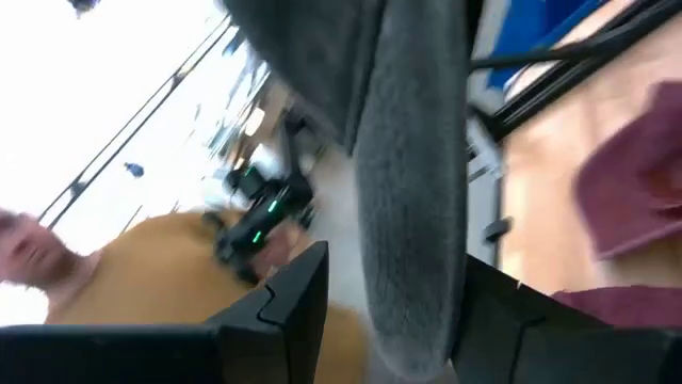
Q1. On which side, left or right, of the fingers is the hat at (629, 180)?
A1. right

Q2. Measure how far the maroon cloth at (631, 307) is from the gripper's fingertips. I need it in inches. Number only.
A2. 14.9

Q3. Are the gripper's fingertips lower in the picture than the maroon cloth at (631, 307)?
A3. no

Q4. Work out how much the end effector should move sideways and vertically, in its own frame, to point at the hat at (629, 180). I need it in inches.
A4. right 12.6 / down 2.6

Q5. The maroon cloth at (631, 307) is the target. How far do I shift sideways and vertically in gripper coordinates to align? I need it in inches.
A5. right 11.1 / down 6.8

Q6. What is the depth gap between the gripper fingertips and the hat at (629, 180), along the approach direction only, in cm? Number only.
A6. 27.6

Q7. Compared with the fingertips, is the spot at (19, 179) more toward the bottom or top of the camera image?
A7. top

